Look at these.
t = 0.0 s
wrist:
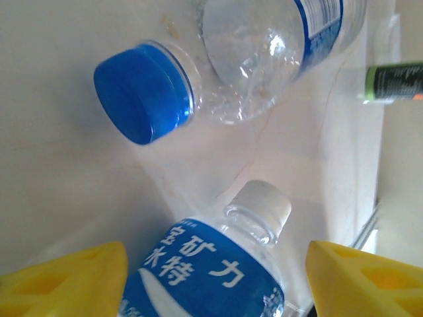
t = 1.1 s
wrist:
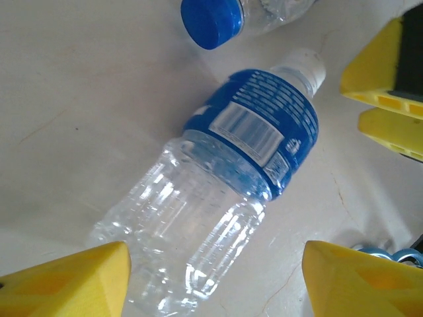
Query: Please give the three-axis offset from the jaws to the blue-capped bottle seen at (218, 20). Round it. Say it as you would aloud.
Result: zero inches right, three inches up, three inches forward
